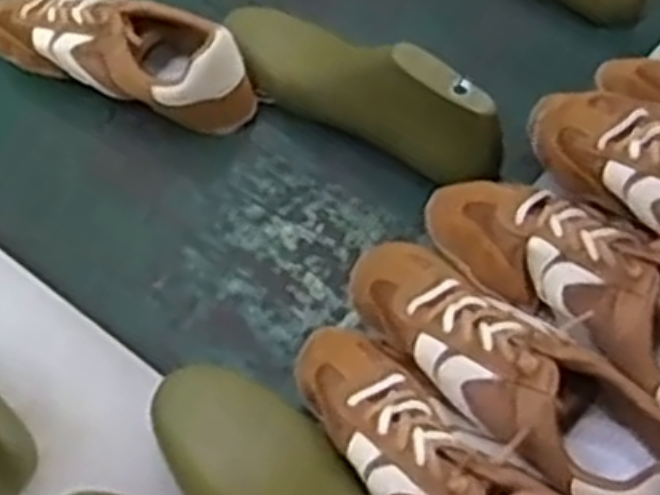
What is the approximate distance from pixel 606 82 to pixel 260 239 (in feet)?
0.915

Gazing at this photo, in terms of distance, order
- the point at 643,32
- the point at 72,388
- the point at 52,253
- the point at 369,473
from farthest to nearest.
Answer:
the point at 643,32
the point at 52,253
the point at 72,388
the point at 369,473

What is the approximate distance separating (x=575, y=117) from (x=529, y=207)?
6.8 cm

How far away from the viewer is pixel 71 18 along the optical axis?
850 mm

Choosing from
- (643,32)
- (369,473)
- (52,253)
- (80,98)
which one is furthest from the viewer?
(643,32)

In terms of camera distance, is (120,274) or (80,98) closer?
(120,274)

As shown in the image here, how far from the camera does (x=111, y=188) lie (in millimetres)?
822

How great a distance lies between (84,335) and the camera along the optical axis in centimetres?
70.2

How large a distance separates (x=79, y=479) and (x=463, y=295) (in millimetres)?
260

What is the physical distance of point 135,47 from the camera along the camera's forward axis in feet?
2.769

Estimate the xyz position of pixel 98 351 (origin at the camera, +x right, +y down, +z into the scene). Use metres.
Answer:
(-0.152, 0.068, 0.697)

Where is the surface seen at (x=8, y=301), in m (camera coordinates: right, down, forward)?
(-0.214, 0.036, 0.706)

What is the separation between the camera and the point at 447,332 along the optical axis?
25.42 inches

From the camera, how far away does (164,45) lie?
0.891m

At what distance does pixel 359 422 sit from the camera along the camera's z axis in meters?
0.616

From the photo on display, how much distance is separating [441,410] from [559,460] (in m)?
0.075

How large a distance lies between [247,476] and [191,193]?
11.74 inches

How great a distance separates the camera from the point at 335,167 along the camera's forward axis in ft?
2.813

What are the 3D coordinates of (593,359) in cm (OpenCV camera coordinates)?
(14.7, 6.3, 60.8)

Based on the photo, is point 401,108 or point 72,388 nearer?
point 72,388

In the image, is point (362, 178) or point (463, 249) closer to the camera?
point (463, 249)

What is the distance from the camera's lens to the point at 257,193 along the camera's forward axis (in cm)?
83.7

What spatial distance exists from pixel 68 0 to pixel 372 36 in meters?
0.287
